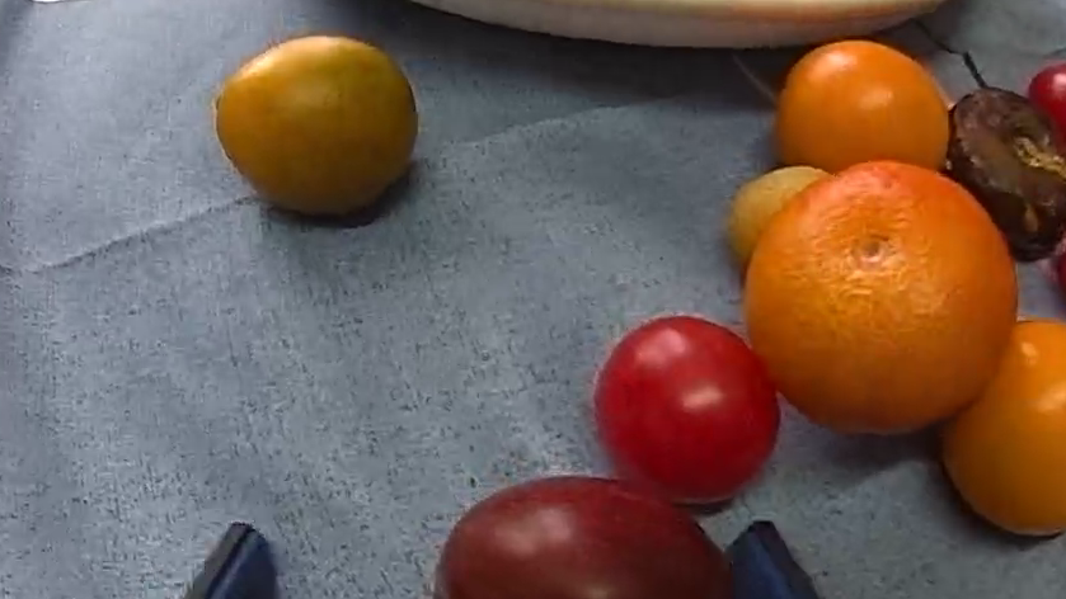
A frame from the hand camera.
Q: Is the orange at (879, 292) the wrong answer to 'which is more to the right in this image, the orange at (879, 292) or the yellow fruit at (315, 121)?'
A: No.
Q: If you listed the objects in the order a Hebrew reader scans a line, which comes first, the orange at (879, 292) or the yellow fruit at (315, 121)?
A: The orange.
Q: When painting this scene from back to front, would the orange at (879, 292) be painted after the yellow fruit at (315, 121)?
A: Yes.
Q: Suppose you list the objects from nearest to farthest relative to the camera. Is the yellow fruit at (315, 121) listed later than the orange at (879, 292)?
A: Yes.
